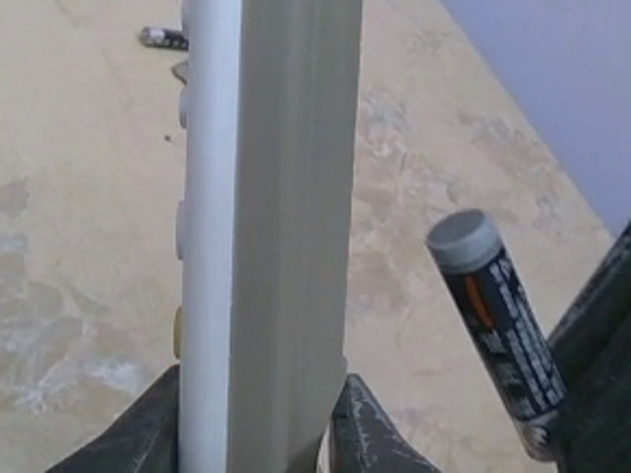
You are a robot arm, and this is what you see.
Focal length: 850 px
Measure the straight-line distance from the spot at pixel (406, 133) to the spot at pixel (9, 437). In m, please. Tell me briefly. ~0.390 meters
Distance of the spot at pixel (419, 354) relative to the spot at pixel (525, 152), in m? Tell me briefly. Best guess: 0.316 meters.
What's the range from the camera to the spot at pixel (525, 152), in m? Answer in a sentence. I'd estimate 0.734 meters.
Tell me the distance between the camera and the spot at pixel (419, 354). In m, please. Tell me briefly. Looks like 0.478 meters.
